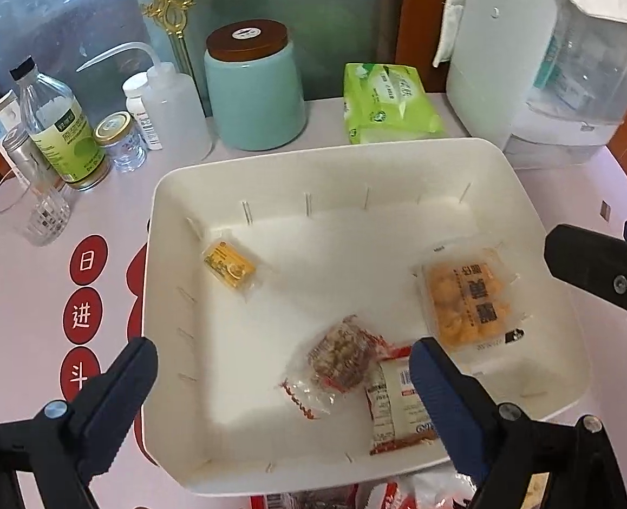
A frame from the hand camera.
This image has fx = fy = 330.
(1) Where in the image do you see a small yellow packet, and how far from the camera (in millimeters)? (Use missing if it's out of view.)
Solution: (229, 265), 286 mm
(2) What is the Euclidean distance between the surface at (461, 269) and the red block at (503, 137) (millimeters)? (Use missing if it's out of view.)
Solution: missing
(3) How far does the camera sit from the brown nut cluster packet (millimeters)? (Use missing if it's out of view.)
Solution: 245 mm
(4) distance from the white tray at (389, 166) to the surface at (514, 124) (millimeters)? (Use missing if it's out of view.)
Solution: 158 mm
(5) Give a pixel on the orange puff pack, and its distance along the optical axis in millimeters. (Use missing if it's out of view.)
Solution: (469, 300), 248 mm
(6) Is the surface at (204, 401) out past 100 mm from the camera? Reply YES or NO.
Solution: YES
